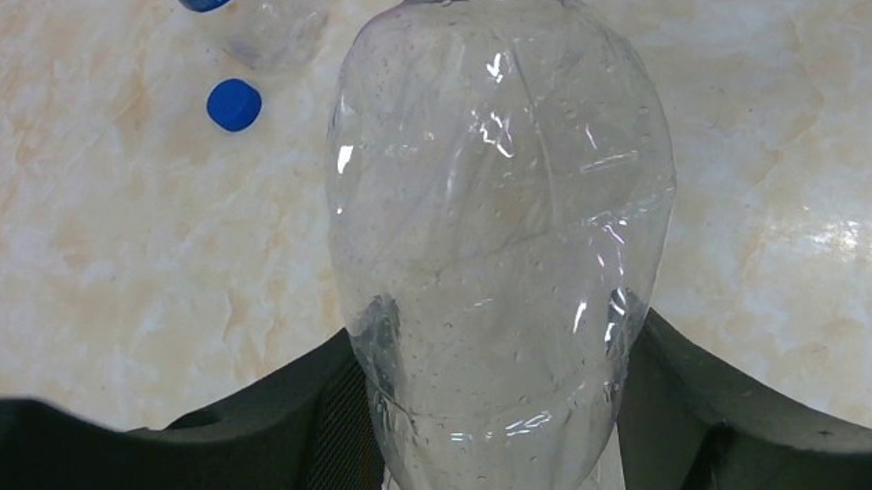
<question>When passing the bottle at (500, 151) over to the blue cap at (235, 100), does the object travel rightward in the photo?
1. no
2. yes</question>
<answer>1.</answer>
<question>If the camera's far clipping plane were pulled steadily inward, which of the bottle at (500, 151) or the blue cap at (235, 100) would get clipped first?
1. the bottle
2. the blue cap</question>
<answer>2.</answer>
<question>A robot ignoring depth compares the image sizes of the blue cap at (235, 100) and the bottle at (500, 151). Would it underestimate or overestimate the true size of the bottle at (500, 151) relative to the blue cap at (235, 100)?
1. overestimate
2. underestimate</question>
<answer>1.</answer>
